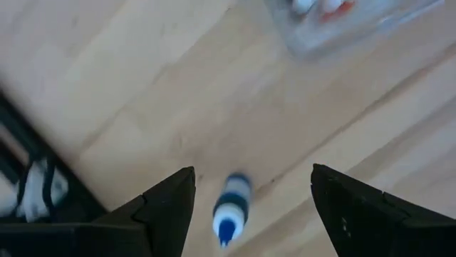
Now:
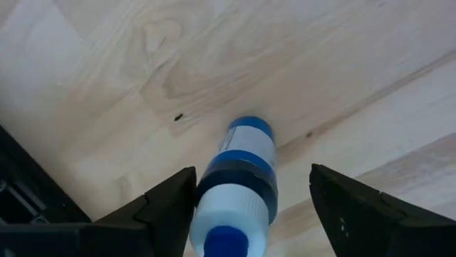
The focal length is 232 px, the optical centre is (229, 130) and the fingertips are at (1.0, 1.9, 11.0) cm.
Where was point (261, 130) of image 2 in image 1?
[244, 180]
